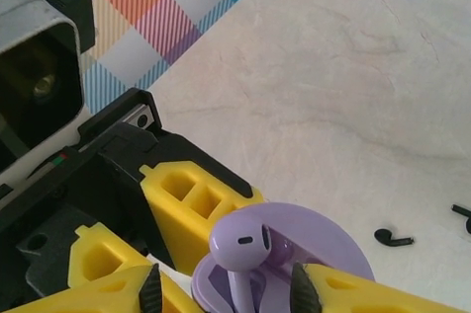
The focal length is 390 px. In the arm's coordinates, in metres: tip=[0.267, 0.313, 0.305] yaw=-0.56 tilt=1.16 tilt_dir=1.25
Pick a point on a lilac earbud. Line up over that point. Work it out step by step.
Lilac earbud: pixel (241, 261)
Going straight down, the gripper lands at: (254, 300)
Gap right in the image ≈ 0.001 m
Gap up in the image ≈ 0.008 m
Image right, in the arm's axes = (cos(yaw), sin(yaw)) = (cos(-0.56), sin(-0.56)) = (0.847, -0.531)
Image up, in the arm's axes = (-sin(yaw), cos(yaw)) = (0.531, 0.847)
Move = gap right × image right + gap up × image up = 0.001 × (0.847, -0.531) + 0.008 × (0.531, 0.847) = (0.005, 0.006) m
Target = tip + move = (0.267, 0.313) + (0.005, 0.006) = (0.272, 0.319) m
Length of the move = √(0.005² + 0.006²) = 0.008 m
Lined up already (within 0.02 m)? 0.008 < 0.02, so yes
